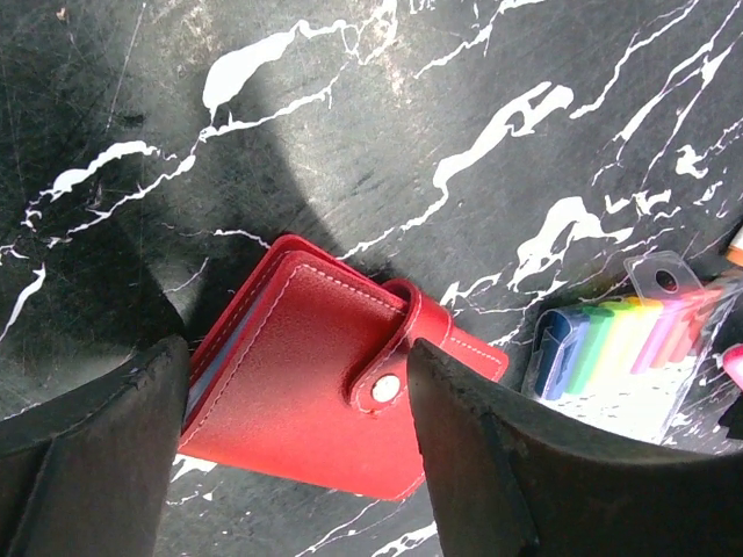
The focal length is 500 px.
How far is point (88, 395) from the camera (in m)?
0.096
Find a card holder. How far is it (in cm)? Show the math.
Pixel: (308, 383)
Endpoints: (268, 475), (407, 281)
Span in the image = √((407 - 268)² + (475 - 281)²) = 239 px
Real span ≈ 7.6 cm
Distance = focal length · real span / span in the image = 500 · 7.6 / 239 = 15.9 cm
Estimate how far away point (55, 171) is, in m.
0.115
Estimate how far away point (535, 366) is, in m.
0.212
